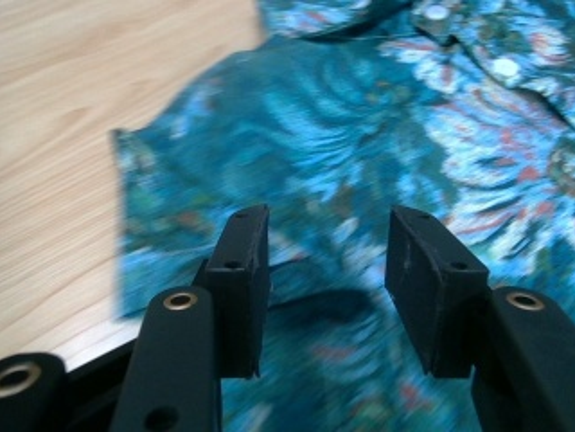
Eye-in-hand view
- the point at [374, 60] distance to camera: 21cm.
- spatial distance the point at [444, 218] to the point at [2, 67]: 27cm.
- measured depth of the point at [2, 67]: 24cm.
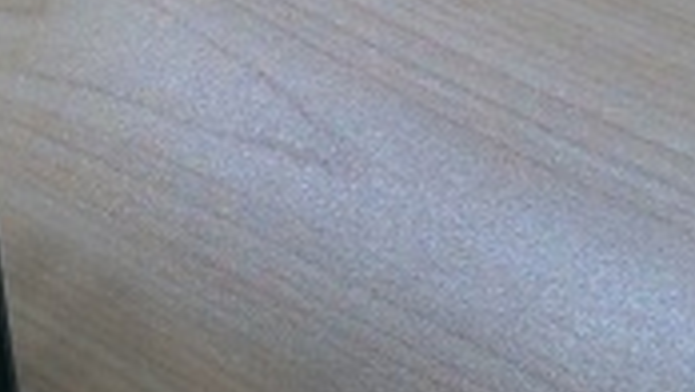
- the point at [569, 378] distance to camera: 10cm.
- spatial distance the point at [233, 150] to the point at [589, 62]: 5cm.
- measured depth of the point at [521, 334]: 10cm.
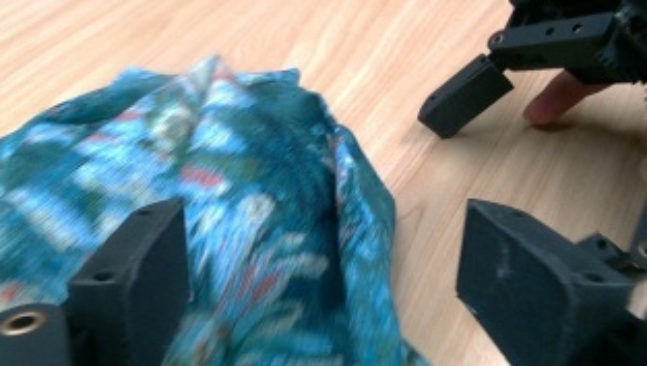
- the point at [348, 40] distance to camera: 30cm.
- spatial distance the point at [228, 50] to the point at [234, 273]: 20cm.
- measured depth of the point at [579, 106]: 25cm.
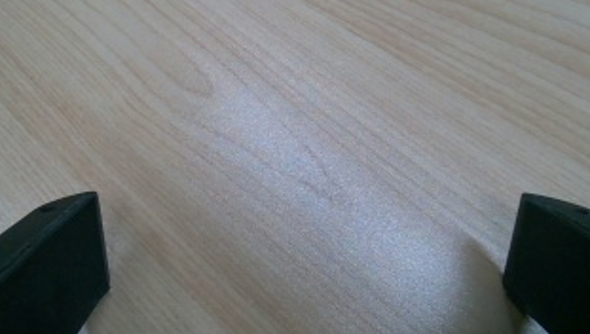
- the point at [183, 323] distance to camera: 9cm.
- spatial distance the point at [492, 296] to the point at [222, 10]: 11cm.
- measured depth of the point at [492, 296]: 10cm.
